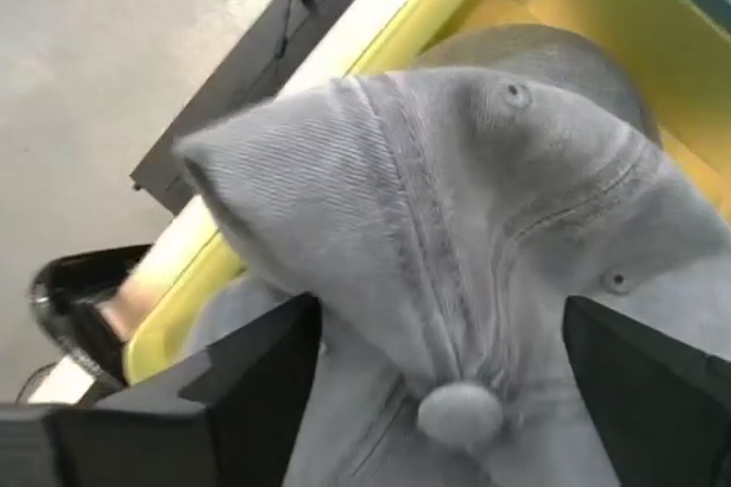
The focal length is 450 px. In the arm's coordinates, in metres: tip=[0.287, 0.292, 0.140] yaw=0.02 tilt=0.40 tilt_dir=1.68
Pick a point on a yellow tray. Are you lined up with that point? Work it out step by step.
Yellow tray: at (716, 110)
Spot straight below the gripper: (452, 318)
Gap right in the image ≈ 0.129 m
Gap up in the image ≈ 0.084 m
Image right, in the arm's axes = (cos(yaw), sin(yaw)) = (cos(0.02), sin(0.02)) = (1.000, 0.020)
Image up, in the arm's axes = (-sin(yaw), cos(yaw)) = (-0.020, 1.000)
Move = gap right × image right + gap up × image up = 0.129 × (1.000, 0.020) + 0.084 × (-0.020, 1.000) = (0.127, 0.087) m
New position = tip + move = (0.287, 0.292) + (0.127, 0.087) = (0.414, 0.379) m
Distance to move = √(0.127² + 0.087²) = 0.154 m
Lined up (within 0.02 m)? 0.154 ≥ 0.02, so no
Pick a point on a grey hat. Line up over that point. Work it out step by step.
Grey hat: at (491, 264)
Spot straight below the gripper: (452, 318)
Gap right in the image ≈ 0.010 m
Gap up in the image ≈ 0.013 m
Image right, in the arm's axes = (cos(yaw), sin(yaw)) = (cos(0.02), sin(0.02)) = (1.000, 0.020)
Image up, in the arm's axes = (-sin(yaw), cos(yaw)) = (-0.020, 1.000)
Move = gap right × image right + gap up × image up = 0.010 × (1.000, 0.020) + 0.013 × (-0.020, 1.000) = (0.010, 0.013) m
New position = tip + move = (0.287, 0.292) + (0.010, 0.013) = (0.297, 0.305) m
Distance to move = √(0.010² + 0.013²) = 0.016 m
Lined up to begin with (within 0.02 m)? 0.016 < 0.02, so yes
